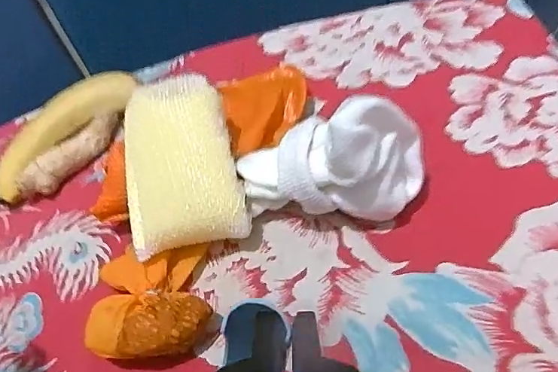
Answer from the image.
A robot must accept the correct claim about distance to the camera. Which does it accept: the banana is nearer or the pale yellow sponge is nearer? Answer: the pale yellow sponge is nearer
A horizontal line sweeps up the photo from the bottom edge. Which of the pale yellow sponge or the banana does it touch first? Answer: the pale yellow sponge
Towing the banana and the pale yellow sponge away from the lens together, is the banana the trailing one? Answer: no
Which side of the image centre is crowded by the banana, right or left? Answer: left
